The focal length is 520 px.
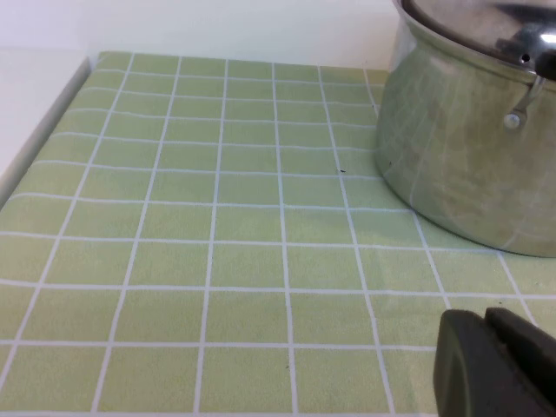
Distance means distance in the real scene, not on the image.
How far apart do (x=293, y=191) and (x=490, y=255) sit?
0.15 meters

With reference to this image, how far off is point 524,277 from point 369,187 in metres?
0.13

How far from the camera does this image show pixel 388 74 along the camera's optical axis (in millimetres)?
399

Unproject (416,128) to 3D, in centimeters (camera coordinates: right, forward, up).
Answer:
(9.7, 36.0, 6.0)

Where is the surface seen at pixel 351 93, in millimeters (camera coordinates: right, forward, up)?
(80, 549, 128)

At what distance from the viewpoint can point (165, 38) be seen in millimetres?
576

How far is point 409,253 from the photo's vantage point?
36.5 centimetres

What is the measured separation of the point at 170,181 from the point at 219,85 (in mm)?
172

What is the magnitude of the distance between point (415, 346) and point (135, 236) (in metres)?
0.20

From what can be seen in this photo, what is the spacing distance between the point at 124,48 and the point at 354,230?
35.9 cm

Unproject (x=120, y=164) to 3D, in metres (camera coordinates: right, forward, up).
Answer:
(-0.124, 0.422, 0.041)

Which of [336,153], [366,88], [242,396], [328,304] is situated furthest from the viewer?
[366,88]

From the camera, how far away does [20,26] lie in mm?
567

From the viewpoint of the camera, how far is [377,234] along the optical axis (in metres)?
0.38

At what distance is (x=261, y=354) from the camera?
0.29 m

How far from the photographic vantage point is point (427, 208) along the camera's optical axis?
0.38 m

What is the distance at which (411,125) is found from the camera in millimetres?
365

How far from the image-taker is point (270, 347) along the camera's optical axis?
0.971 ft

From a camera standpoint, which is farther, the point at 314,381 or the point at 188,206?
the point at 188,206

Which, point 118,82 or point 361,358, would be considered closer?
point 361,358

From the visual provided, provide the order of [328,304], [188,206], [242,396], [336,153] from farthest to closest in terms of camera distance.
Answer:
[336,153] → [188,206] → [328,304] → [242,396]

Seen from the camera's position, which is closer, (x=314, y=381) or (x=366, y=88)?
(x=314, y=381)

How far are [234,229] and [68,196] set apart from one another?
126mm
